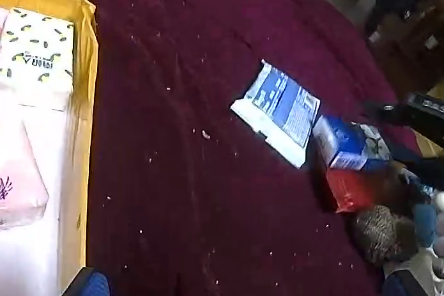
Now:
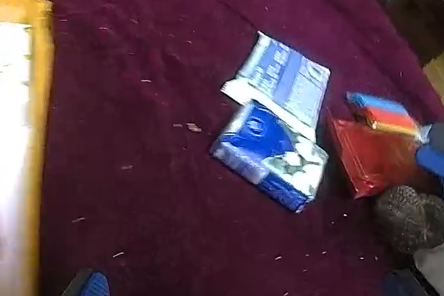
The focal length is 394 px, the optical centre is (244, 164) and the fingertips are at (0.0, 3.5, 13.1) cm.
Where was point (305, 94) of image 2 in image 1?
[299, 119]
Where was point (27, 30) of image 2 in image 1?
[70, 27]
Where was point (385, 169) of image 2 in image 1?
[364, 190]
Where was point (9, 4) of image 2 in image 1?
[56, 1]
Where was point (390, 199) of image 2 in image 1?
[367, 216]
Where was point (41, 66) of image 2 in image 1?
[86, 61]
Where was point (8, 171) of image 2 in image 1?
[53, 148]
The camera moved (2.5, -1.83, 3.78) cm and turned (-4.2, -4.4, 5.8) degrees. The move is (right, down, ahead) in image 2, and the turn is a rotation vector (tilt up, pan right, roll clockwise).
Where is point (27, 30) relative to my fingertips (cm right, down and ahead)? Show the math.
In image 1: (70, 27)
Lens distortion: too large to triangulate
Depth by eye ≈ 21.7 cm
Right of the camera ≈ -14.1 cm
Down from the camera ≈ -8.7 cm
From the fingertips = (right, down, depth) - fingertips = (-14.1, -8.7, 21.7) - (0.0, 3.5, 13.1) = (-14.1, -12.2, 8.6) cm
Between the fingers? no
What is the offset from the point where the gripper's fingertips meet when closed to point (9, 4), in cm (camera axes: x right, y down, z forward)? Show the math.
In image 1: (56, 1)
Lens distortion: too large to triangulate
Depth by eye ≈ 21.1 cm
Right of the camera ≈ -15.5 cm
Down from the camera ≈ -10.6 cm
From the fingertips = (right, down, depth) - fingertips = (-15.5, -10.6, 21.1) - (0.0, 3.5, 13.1) = (-15.5, -14.1, 8.0) cm
Between the fingers? no
